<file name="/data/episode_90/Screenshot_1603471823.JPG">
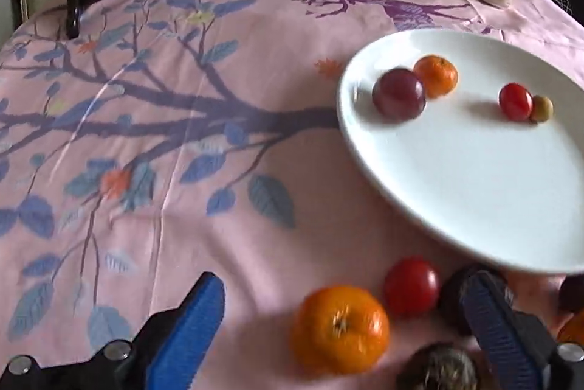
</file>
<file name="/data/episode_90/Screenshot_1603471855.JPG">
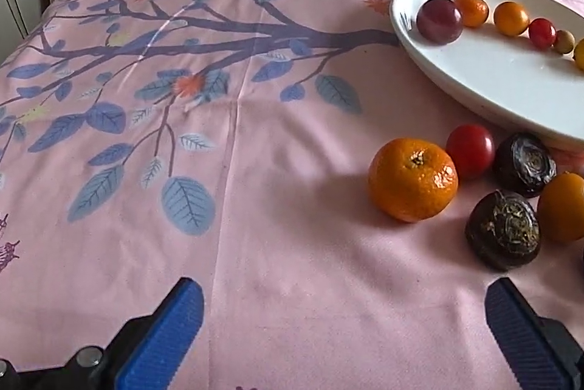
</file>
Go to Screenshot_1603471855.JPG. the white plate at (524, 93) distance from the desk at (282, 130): 18.9 centimeters
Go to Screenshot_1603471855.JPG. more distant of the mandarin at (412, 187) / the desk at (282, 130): the desk
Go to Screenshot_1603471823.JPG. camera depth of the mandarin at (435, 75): 28.8 centimeters
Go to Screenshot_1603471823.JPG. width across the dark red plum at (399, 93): 3.7 centimeters
